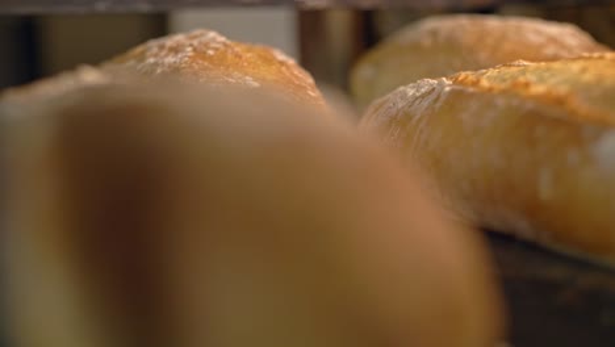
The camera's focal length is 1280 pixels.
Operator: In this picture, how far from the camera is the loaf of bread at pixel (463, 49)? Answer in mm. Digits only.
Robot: 939
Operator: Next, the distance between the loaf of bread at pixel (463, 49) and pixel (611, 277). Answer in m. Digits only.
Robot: 0.423
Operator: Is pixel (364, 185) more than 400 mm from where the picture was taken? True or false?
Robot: true
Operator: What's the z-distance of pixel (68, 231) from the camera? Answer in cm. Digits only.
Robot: 50.0
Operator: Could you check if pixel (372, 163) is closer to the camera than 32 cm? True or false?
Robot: false
